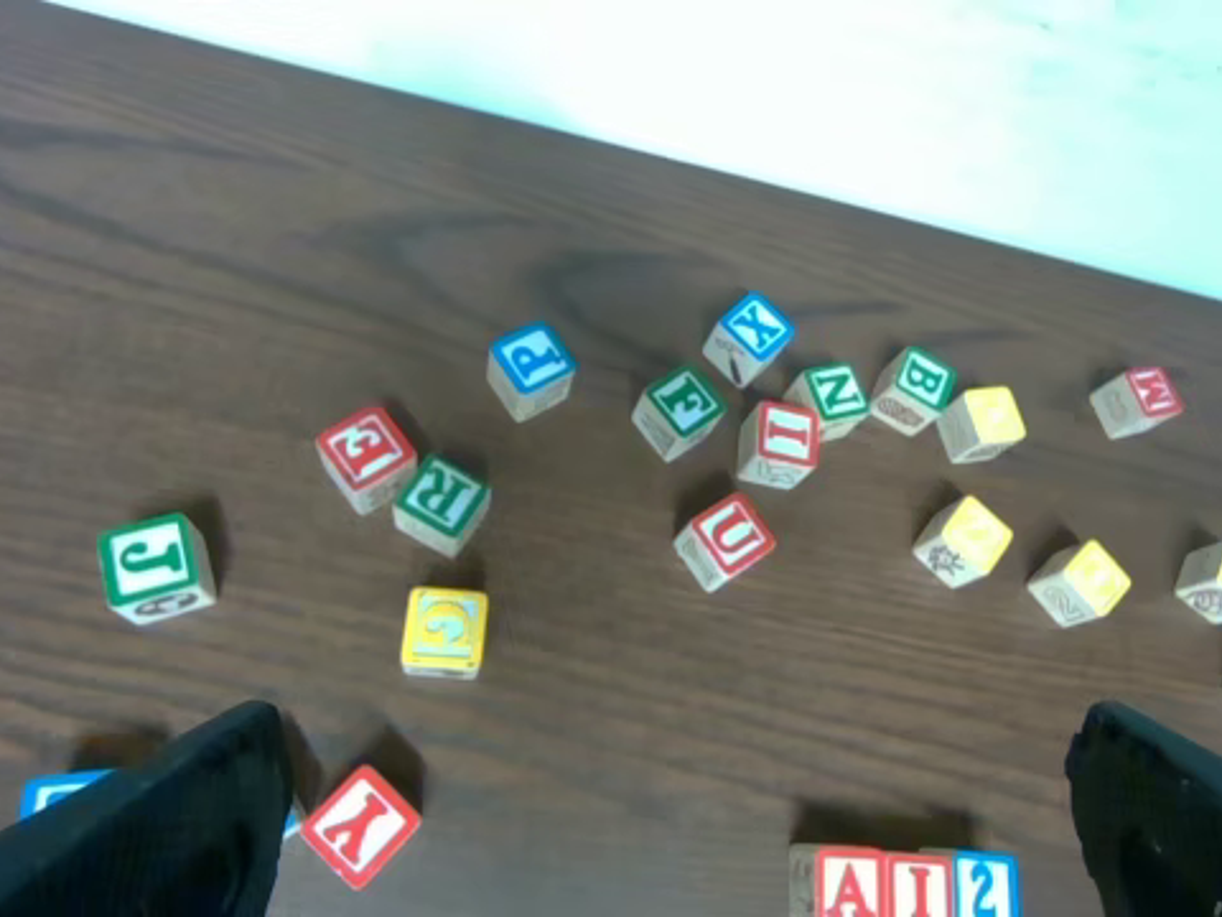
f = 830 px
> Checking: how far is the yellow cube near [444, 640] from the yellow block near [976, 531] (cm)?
25.2
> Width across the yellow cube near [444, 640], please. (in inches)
1.2
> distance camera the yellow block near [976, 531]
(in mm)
401
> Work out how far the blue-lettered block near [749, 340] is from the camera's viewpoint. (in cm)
41.0
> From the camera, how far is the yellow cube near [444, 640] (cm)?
32.0
